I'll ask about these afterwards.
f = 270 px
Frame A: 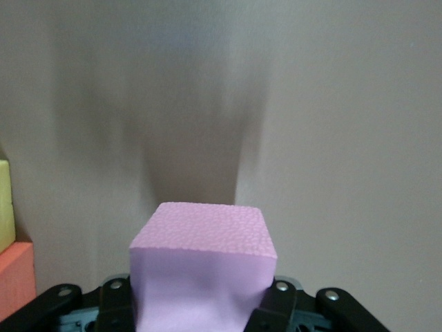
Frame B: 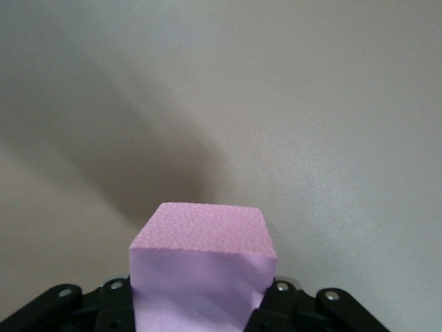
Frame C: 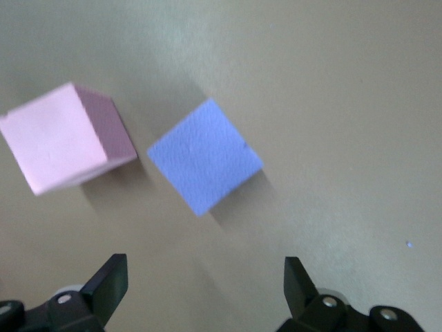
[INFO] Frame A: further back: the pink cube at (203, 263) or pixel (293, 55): Pixel (293, 55).
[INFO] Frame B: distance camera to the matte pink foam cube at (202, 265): 10.7 cm.
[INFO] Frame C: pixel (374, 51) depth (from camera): 23.0 cm.
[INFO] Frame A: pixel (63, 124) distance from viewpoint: 18.4 cm.
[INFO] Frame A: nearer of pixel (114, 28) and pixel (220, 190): Pixel (114, 28).
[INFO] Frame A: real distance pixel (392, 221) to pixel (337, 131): 10.5 cm.
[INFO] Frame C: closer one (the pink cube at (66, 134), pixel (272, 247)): The pink cube at (66, 134).
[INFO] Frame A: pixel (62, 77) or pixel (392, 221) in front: Pixel (62, 77).
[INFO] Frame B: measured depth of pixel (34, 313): 9.4 cm.
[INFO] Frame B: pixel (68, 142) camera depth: 20.6 cm.
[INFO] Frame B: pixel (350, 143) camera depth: 21.7 cm.
